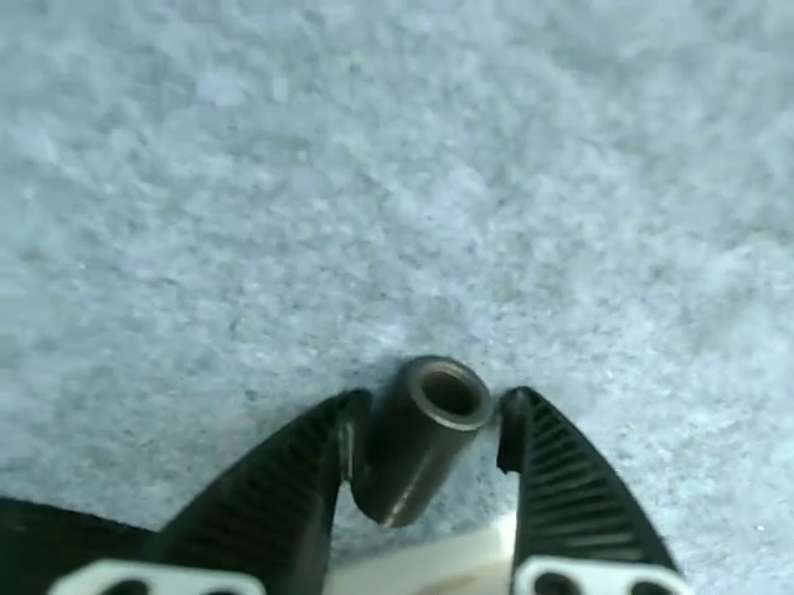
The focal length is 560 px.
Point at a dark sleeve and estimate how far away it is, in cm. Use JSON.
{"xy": [416, 453], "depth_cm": 10.3}
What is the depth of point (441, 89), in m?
0.076
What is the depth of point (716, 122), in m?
0.084
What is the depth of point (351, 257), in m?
0.091
